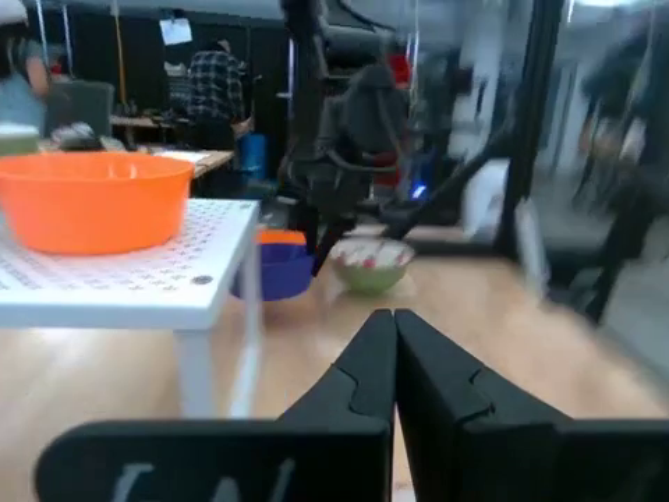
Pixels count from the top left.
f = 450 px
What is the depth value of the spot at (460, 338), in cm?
52.0 cm
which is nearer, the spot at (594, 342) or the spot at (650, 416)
the spot at (650, 416)
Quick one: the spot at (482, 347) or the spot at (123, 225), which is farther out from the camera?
the spot at (482, 347)
